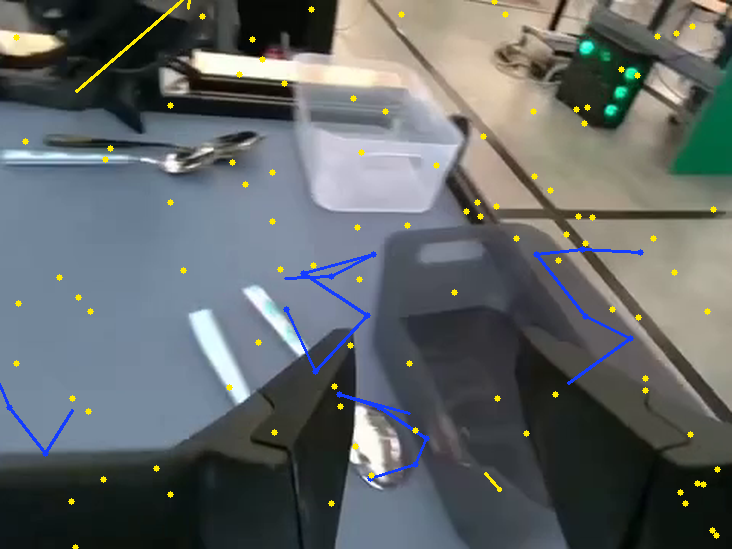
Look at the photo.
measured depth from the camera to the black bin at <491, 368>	14.7 inches
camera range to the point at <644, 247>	84.6 inches
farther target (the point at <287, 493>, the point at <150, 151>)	the point at <150, 151>
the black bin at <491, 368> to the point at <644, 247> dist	83.3 inches
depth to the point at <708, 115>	103.3 inches
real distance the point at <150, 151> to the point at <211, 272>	7.1 inches
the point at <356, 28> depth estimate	142.9 inches
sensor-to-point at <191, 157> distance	19.0 inches
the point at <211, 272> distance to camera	15.7 inches
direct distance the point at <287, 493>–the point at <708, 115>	129.7 inches
